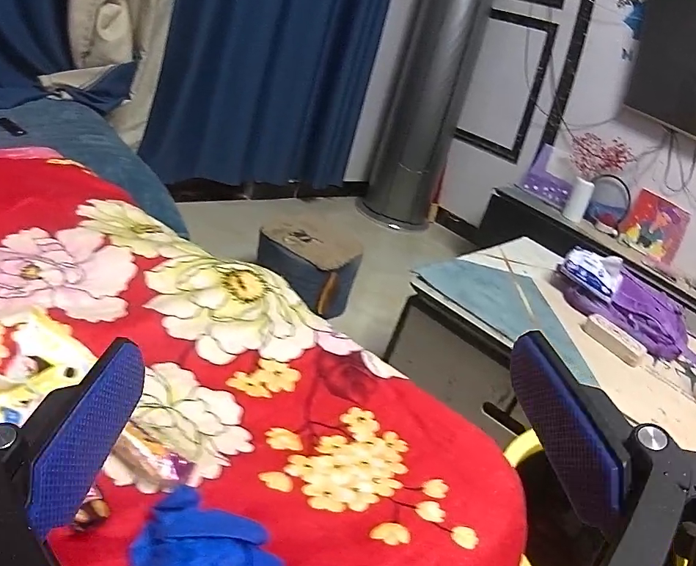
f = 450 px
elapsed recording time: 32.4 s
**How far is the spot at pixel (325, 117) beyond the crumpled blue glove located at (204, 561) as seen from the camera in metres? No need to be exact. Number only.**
2.0

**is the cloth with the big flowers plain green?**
no, it's mostly red

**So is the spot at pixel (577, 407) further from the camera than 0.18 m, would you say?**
no

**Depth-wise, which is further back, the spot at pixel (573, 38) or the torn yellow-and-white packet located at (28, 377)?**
spot at pixel (573, 38)

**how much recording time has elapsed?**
the elapsed recording time is 32.4 s.

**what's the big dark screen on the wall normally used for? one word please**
watching

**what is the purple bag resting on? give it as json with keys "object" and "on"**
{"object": "purple bag", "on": "table"}

